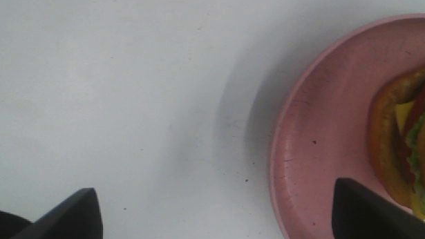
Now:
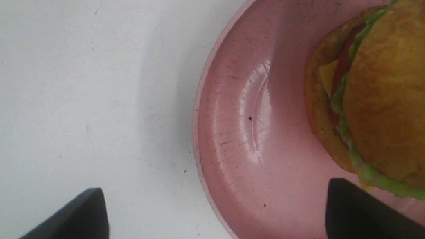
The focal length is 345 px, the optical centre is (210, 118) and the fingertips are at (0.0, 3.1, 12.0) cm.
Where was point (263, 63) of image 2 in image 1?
[335, 94]
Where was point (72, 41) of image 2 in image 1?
[174, 49]
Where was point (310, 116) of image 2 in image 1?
[373, 147]
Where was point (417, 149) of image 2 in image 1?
out of view
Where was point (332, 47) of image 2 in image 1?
[404, 89]
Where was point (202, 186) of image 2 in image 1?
[269, 195]
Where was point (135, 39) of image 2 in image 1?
[227, 56]
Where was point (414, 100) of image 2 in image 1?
out of view
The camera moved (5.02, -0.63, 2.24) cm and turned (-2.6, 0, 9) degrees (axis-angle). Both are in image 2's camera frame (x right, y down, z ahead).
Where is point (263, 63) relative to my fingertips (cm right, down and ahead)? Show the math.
Match in image 1: (335, 94)
Lens distortion: small
With the camera's turn undone = (335, 94) rotated by (2.6, 0, -9) degrees = (329, 59)
Disparity in x = 329 - 263 = 66 px
Pixels from centre = 329 - 210 = 119 px
Depth = (focal length * move right - pixels from centre * move ahead) / disparity = (345 * 5.02 - 119 * 2.24) / 66 = (1731.9 - 266.56) / 66 = 1465.34 / 66 = 22.2 cm
Right of the camera = (x - centre x) * depth / focal length = (263 - 210) * 22.2 / 345 = 3.4 cm
Down from the camera = (y - centre y) * depth / focal length = (63 - 118) * 22.2 / 345 = -3.5 cm
From the fingertips = (right, down, depth) - fingertips = (3.4, -3.5, 22.2) - (0.0, 3.1, 12.0) = (3.4, -6.6, 10.2) cm
If I closed now, would that point be between the fingertips? no
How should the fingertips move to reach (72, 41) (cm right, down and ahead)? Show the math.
Match in image 1: (174, 49)
Lens distortion: small
With the camera's turn undone = (174, 49) rotated by (2.6, 0, -9) degrees = (162, 39)
Disparity in x = 162 - 72 = 90 px
Pixels from centre = 162 - 210 = -48 px
Depth = (focal length * move right - pixels from centre * move ahead) / disparity = (345 * 5.02 - (-48) * 2.24) / 90 = (1731.9 - (-107.52)) / 90 = 1839.42 / 90 = 20.4 cm
Right of the camera = (x - centre x) * depth / focal length = (72 - 210) * 20.4 / 345 = -8.2 cm
Down from the camera = (y - centre y) * depth / focal length = (41 - 118) * 20.4 / 345 = -4.6 cm
From the fingertips = (right, down, depth) - fingertips = (-8.2, -4.6, 20.4) - (0.0, 3.1, 12.0) = (-8.2, -7.7, 8.4) cm
If I closed now, would that point be between the fingertips? no
